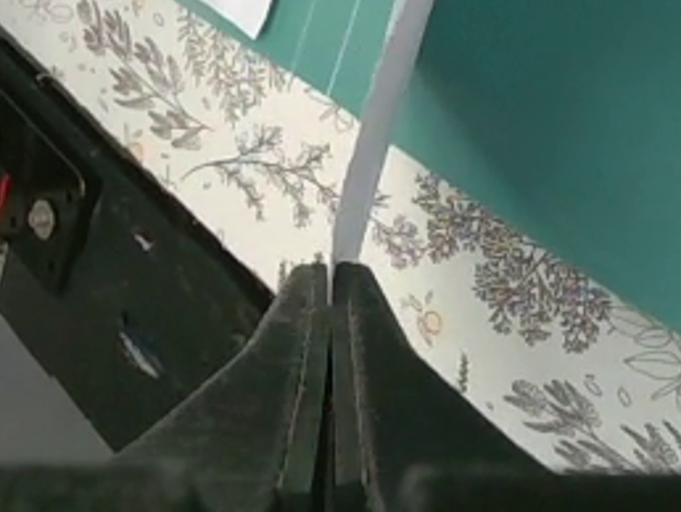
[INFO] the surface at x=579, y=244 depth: 12 inches
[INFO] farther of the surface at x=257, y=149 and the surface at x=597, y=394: the surface at x=257, y=149
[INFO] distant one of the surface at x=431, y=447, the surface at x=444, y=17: the surface at x=444, y=17
